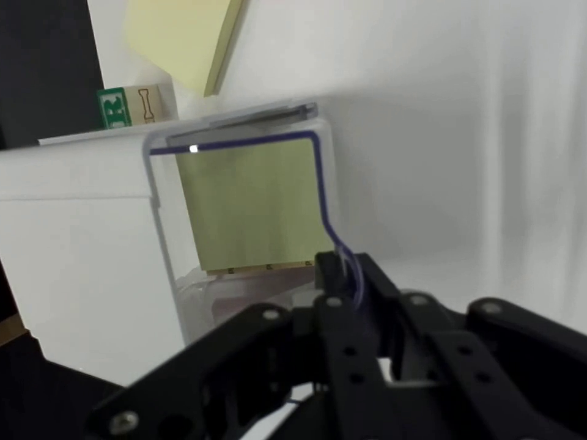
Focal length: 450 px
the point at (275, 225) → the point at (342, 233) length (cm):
6.1
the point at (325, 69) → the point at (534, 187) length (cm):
12.0
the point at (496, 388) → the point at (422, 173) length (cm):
16.2
